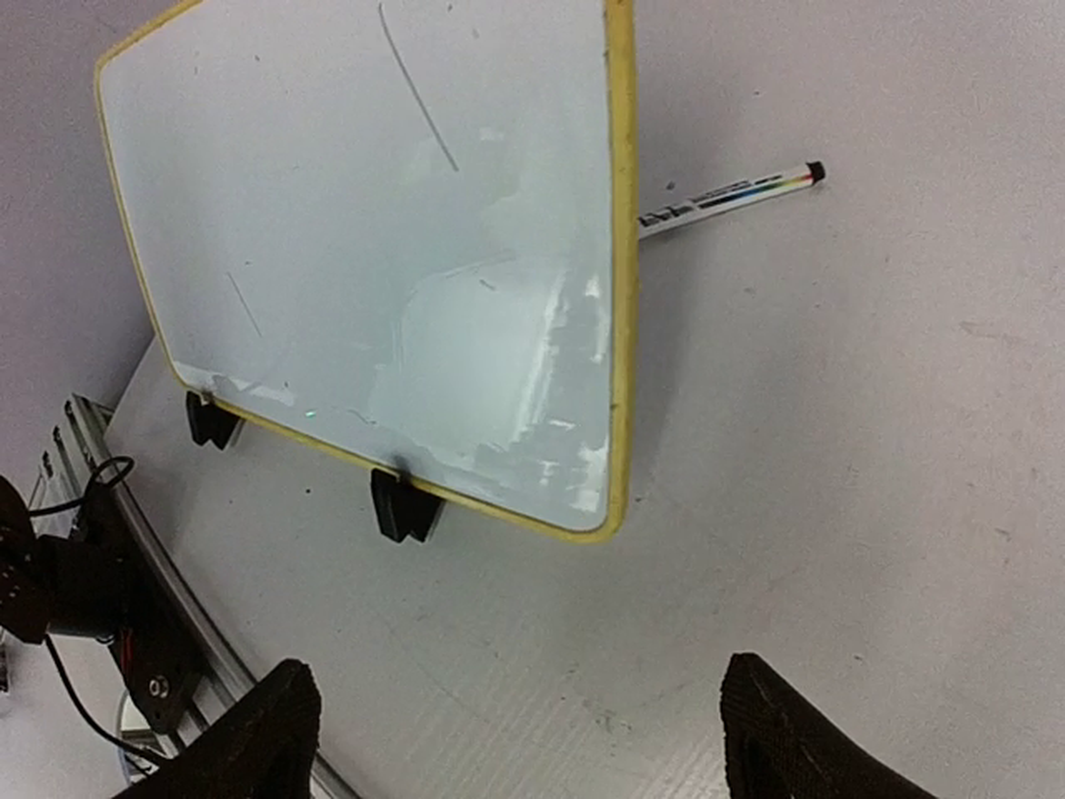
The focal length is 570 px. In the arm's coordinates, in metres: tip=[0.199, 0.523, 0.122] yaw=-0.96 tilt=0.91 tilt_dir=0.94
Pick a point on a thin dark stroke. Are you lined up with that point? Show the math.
Thin dark stroke: at (425, 112)
Spot straight below the gripper: (653, 646)
Error right in the picture ~ -0.026 m
Error up in the picture ~ 0.143 m
Picture right, in the arm's axes = (cos(yaw), sin(yaw)) = (cos(-0.96), sin(-0.96)) = (0.574, -0.819)
Picture up, in the arm's axes = (-sin(yaw), cos(yaw)) = (0.819, 0.574)
Move = error right * picture right + error up * picture up = -0.026 * (0.574, -0.819) + 0.143 * (0.819, 0.574) = (0.102, 0.103) m
Goal = tip + move = (0.199, 0.523) + (0.102, 0.103) = (0.301, 0.626) m
Distance to move = sqrt(0.102**2 + 0.103**2) = 0.145 m
Lined up (within 0.02 m)? 0.145 >= 0.02, so no
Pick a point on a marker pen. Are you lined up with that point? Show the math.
Marker pen: at (734, 197)
Spot straight below the gripper: (653, 646)
Error right in the picture ~ 0.059 m
Error up in the picture ~ 0.192 m
Picture right, in the arm's axes = (cos(yaw), sin(yaw)) = (cos(-0.96), sin(-0.96)) = (0.574, -0.819)
Picture up, in the arm's axes = (-sin(yaw), cos(yaw)) = (0.819, 0.574)
Move = error right * picture right + error up * picture up = 0.059 * (0.574, -0.819) + 0.192 * (0.819, 0.574) = (0.191, 0.062) m
Goal = tip + move = (0.199, 0.523) + (0.191, 0.062) = (0.390, 0.585) m
Distance to move = sqrt(0.191**2 + 0.062**2) = 0.201 m
Lined up (within 0.02 m)? 0.201 >= 0.02, so no
